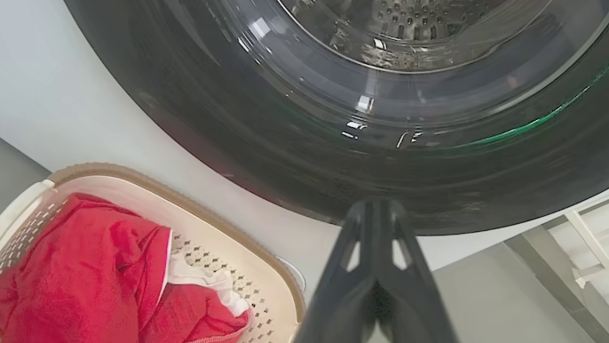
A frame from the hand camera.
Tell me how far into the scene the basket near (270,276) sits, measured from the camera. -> I'd say 517 mm.
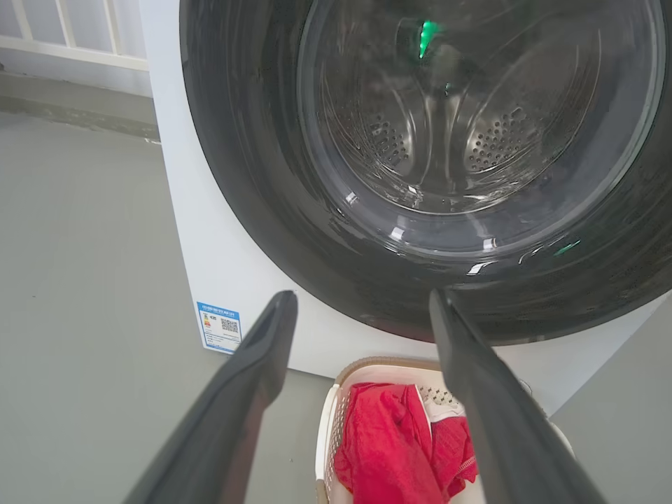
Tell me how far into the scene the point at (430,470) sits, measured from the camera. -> I'd say 400 mm.
